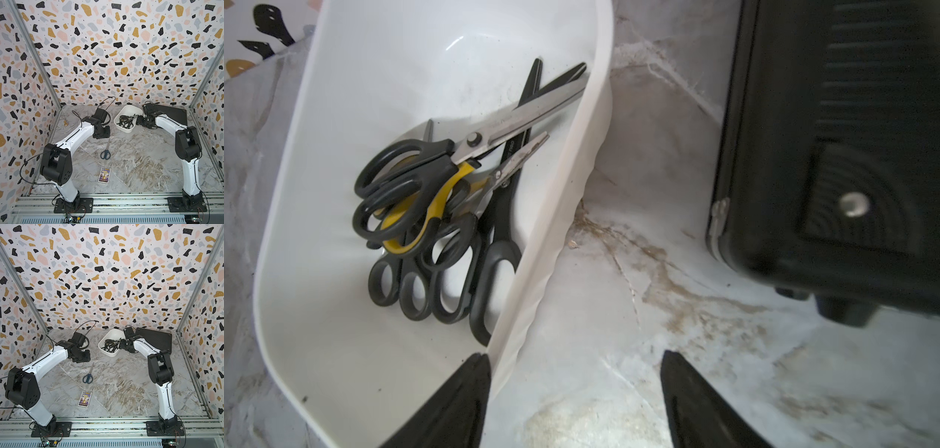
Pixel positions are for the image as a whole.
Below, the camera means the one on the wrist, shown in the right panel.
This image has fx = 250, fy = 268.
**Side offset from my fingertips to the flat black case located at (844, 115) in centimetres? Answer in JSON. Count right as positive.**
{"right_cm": 7.4}

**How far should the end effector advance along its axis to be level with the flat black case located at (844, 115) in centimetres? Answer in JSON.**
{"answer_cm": 1.3}

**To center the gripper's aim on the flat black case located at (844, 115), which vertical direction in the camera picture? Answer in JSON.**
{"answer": "up"}

